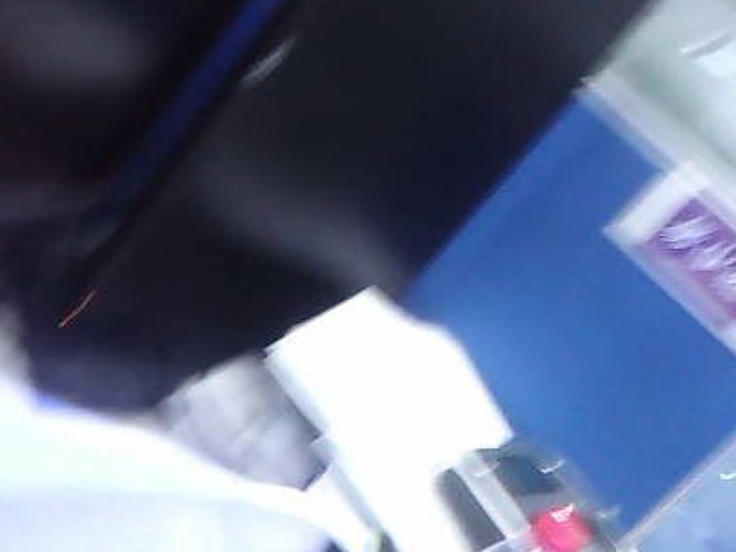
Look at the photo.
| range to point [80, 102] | 52.7 centimetres |
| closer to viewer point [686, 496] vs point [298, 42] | Point [298, 42] |
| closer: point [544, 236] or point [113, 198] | Point [113, 198] |
